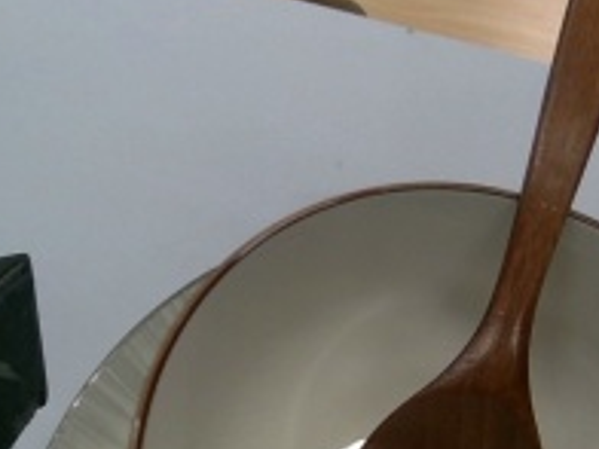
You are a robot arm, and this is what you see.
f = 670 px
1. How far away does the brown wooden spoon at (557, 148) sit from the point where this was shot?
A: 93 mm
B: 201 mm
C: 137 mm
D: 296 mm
C: 137 mm
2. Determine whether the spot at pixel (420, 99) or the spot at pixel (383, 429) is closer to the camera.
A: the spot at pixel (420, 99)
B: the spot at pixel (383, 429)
B: the spot at pixel (383, 429)
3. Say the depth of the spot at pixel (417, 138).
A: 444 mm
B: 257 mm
B: 257 mm
